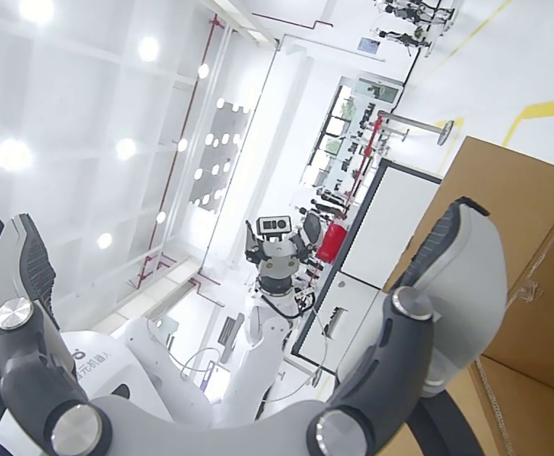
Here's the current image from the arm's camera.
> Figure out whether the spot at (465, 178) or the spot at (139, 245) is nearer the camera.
The spot at (465, 178).
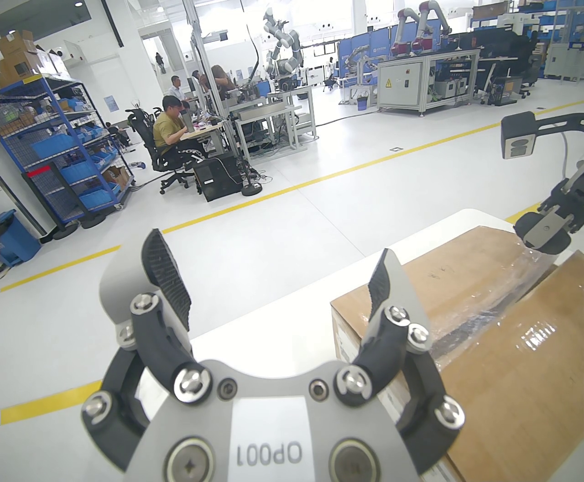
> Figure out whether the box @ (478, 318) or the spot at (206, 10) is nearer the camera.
The box @ (478, 318).
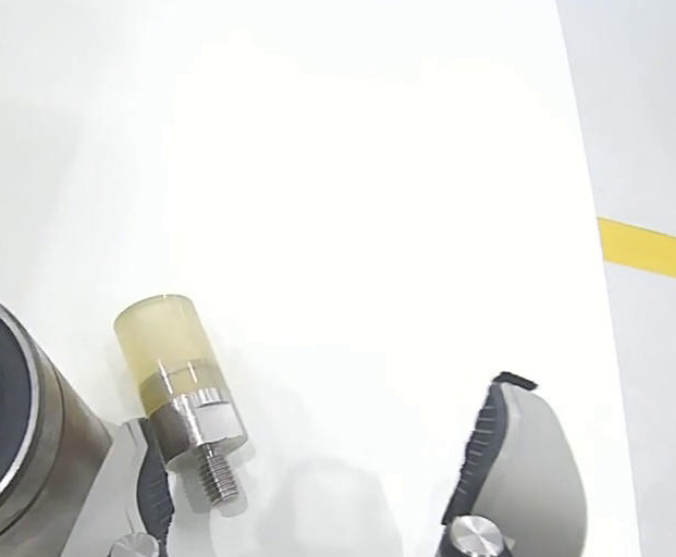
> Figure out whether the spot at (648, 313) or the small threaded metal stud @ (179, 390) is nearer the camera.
The small threaded metal stud @ (179, 390).
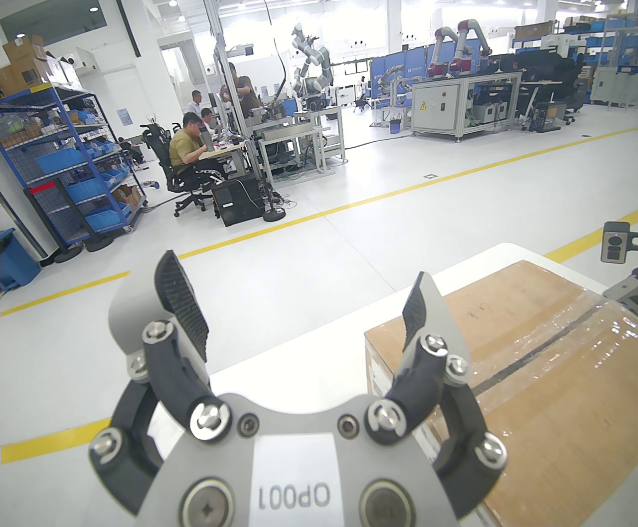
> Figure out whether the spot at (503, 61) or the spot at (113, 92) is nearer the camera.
The spot at (503, 61).
